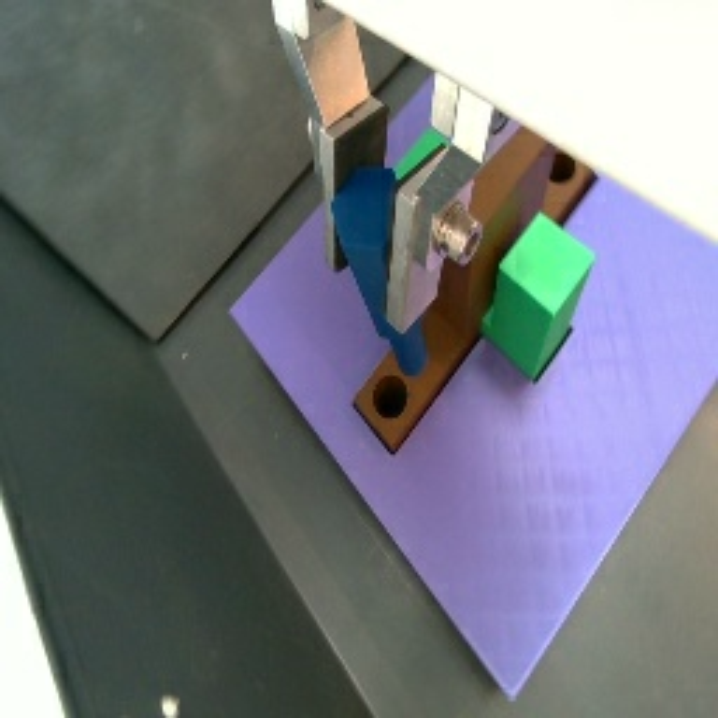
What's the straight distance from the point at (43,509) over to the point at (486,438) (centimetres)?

20.8

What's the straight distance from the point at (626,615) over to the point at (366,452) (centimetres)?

15.8

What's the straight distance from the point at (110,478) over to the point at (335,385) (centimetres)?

12.5

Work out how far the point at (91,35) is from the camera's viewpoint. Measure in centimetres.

31.5

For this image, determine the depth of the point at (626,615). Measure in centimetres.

23.9

